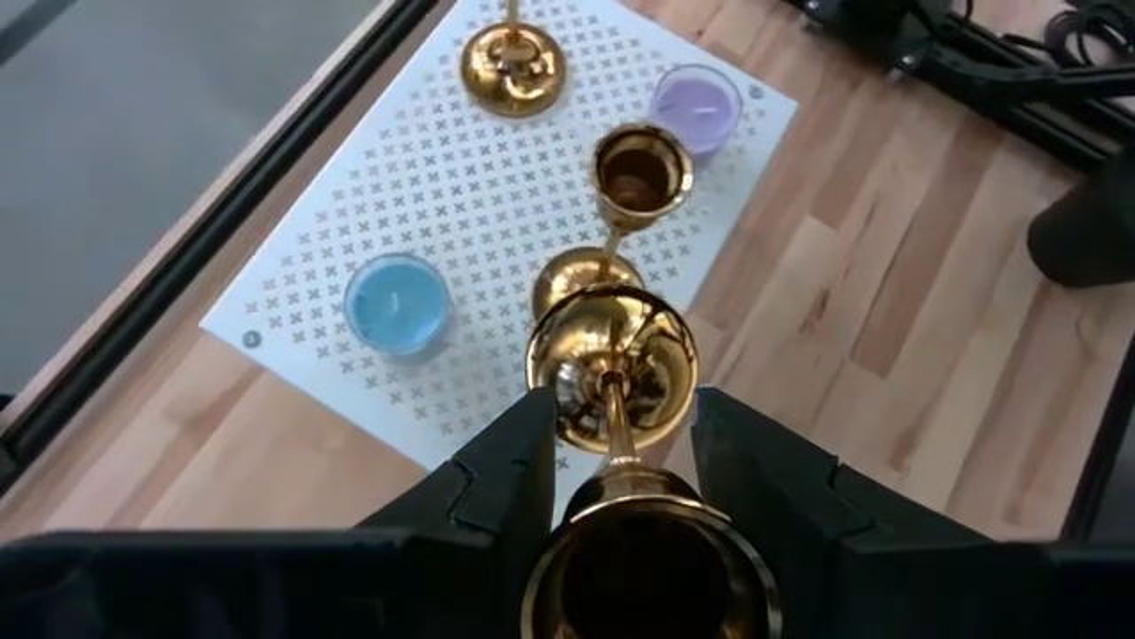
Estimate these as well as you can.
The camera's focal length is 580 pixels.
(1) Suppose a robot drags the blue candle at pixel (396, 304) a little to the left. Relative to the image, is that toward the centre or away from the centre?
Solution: Away from the centre.
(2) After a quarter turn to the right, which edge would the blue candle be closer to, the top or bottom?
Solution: Top.
